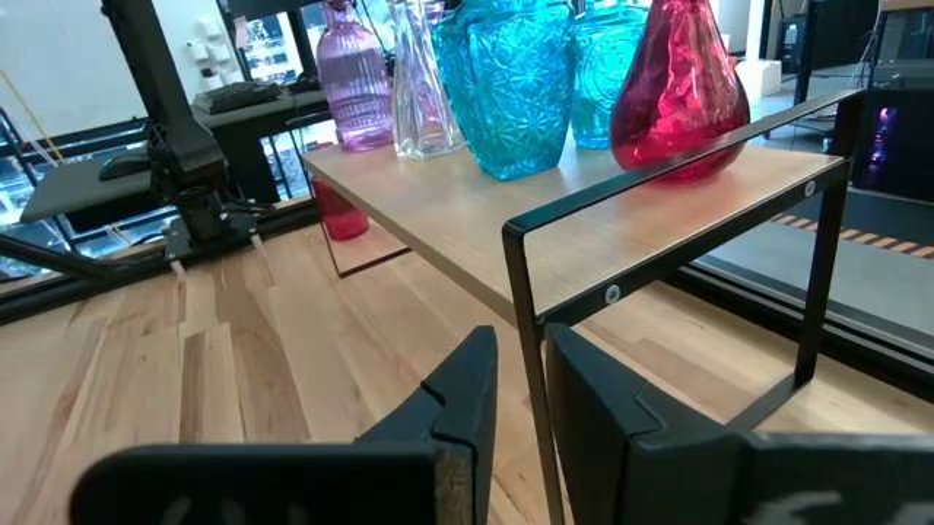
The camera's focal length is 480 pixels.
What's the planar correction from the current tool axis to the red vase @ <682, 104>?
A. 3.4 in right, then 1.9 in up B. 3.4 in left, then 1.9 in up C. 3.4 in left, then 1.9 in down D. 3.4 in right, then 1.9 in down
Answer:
A. 3.4 in right, then 1.9 in up
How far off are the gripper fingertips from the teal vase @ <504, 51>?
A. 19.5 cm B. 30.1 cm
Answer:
A. 19.5 cm
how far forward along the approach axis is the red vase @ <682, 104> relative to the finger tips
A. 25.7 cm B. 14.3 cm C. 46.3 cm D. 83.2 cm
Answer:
B. 14.3 cm
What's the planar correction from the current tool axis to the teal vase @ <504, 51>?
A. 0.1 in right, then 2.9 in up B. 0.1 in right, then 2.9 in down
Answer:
A. 0.1 in right, then 2.9 in up
